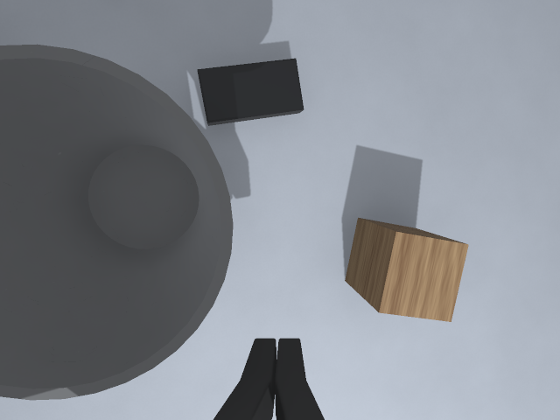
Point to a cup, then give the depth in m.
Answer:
(66,223), 0.174 m

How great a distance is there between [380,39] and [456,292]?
0.144 metres

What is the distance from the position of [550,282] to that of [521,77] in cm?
13.7

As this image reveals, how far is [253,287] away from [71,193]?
4.06 inches

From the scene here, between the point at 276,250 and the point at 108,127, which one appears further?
the point at 276,250

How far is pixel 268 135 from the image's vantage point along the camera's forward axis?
211 mm

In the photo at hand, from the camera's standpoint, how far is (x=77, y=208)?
0.187 m

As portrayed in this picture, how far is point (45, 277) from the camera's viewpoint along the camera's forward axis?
0.471ft

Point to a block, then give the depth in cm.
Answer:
[250, 91], 19.3 cm

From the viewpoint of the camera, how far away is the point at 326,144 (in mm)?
216

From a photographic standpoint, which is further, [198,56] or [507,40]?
[507,40]

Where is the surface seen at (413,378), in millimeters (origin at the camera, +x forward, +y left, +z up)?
(240, -86, -108)

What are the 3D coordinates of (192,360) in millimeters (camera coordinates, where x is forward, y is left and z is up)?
(218, 49, -85)

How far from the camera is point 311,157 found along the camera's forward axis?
21.6cm

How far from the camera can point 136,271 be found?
0.174m

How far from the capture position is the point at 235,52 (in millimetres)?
204

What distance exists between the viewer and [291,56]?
20.9 centimetres

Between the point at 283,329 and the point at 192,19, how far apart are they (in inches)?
6.96
